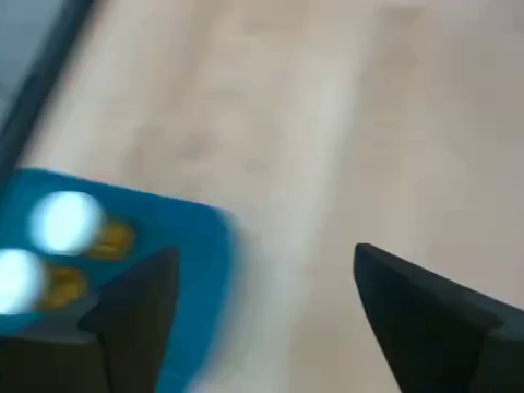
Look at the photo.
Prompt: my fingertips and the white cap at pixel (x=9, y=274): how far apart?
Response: 21.4 centimeters

